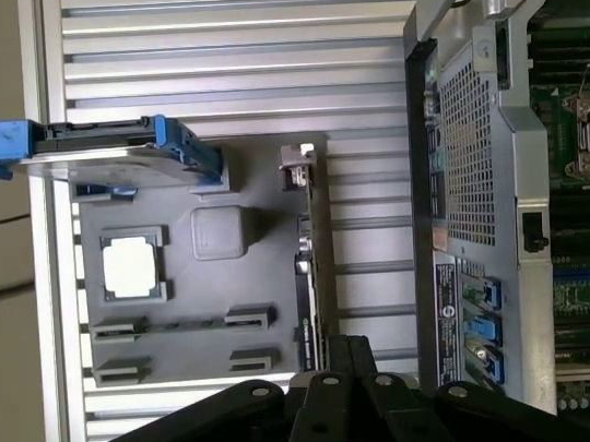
How far away does the spot at pixel (465, 355) sit from the point where this was shot?
A) 231 mm
B) 345 mm

B

How far away does the spot at pixel (338, 429) sit from the point where this was shot?
A) 47 mm
B) 25 mm
C) 88 mm
D) 163 mm

C

How far away does the spot at pixel (347, 260) sit from the point where this was shot?
A) 2887 mm
B) 743 mm
C) 377 mm
D) 1465 mm

C

How far away does the spot at pixel (172, 261) sit from the point where this was shot?
A) 578 mm
B) 888 mm
C) 1364 mm
D) 376 mm

D

How far away does the spot at pixel (73, 237) sit from the point where this was shot?
A) 387 mm
B) 259 mm

A

